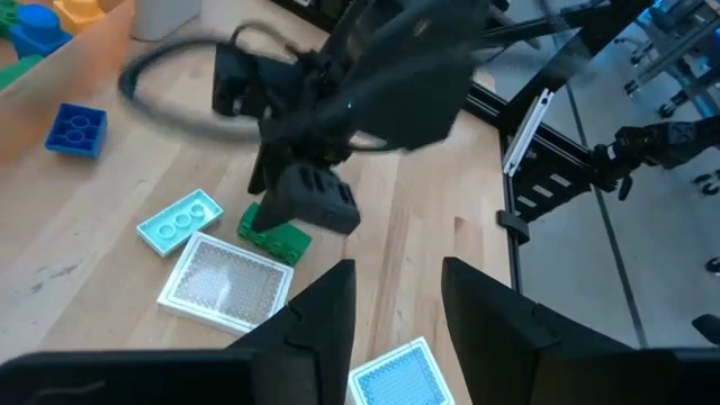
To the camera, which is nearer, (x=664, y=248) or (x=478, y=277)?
(x=478, y=277)

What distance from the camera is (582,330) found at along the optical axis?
0.063 m

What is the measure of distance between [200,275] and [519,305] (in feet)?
0.893

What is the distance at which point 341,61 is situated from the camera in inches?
9.34

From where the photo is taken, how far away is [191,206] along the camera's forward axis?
321 millimetres

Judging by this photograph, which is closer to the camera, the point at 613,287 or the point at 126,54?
the point at 126,54

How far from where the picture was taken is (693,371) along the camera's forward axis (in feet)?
0.113

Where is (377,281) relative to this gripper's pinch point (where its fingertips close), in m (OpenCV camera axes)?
(0.005, 0.060, 0.272)

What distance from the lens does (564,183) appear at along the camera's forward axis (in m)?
0.717

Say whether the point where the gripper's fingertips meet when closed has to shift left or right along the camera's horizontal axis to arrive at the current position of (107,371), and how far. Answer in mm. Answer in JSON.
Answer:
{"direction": "left", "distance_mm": 35}

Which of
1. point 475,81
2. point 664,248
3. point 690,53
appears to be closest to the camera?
point 475,81

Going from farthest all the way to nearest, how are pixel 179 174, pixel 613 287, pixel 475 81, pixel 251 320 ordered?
pixel 613 287, pixel 475 81, pixel 179 174, pixel 251 320

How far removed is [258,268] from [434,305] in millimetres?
198

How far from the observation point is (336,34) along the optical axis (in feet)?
0.794

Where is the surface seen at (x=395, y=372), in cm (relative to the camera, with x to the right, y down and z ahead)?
(2.9, 14.6, 31.8)

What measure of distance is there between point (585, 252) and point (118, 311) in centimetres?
235.1

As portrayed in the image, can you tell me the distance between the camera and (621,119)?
11.099 feet

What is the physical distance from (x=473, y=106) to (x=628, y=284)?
6.903 feet

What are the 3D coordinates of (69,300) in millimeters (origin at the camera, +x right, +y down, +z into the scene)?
(-210, 67, 257)

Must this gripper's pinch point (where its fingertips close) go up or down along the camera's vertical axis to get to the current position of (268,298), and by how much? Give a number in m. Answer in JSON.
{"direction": "down", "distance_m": 0.058}

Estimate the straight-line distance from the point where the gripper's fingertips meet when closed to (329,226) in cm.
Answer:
13.0

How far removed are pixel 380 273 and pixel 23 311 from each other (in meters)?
0.288

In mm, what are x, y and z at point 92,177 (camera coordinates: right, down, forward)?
(-231, -25, 309)

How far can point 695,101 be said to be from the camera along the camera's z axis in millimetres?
3628

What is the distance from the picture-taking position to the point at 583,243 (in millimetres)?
2130

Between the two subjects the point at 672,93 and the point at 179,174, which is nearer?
the point at 179,174

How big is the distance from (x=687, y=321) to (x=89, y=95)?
3.007 m
